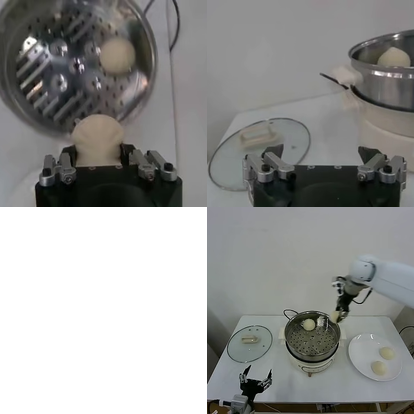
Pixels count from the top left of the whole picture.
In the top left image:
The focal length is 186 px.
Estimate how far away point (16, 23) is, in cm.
35.2
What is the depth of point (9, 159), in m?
0.496
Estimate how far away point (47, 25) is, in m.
0.390
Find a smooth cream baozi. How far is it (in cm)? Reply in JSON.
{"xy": [98, 135], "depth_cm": 23.9}
